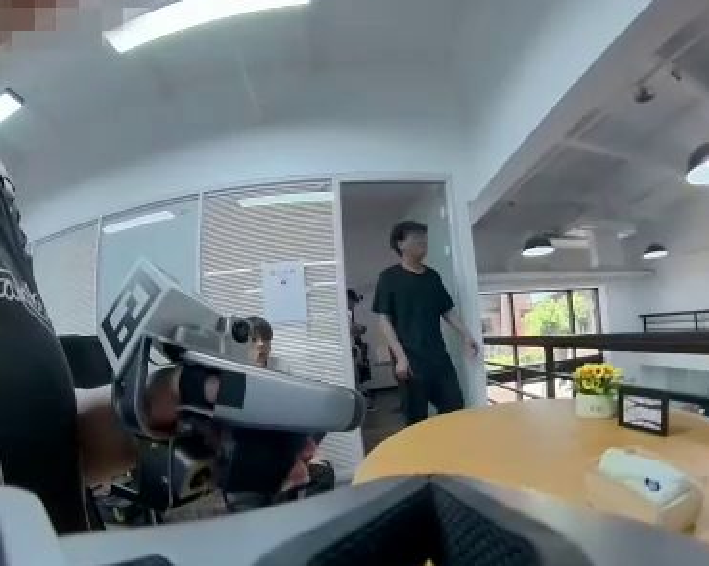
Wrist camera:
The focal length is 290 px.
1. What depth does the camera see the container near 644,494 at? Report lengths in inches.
roughly 6.9 in
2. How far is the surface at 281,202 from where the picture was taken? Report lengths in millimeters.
roughly 2120 mm
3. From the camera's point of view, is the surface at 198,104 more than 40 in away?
yes
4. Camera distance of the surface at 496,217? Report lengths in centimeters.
roughly 446.4 cm
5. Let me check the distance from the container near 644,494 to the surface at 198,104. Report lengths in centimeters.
roughly 324.2 cm
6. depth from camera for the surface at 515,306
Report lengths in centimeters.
roughly 485.8 cm
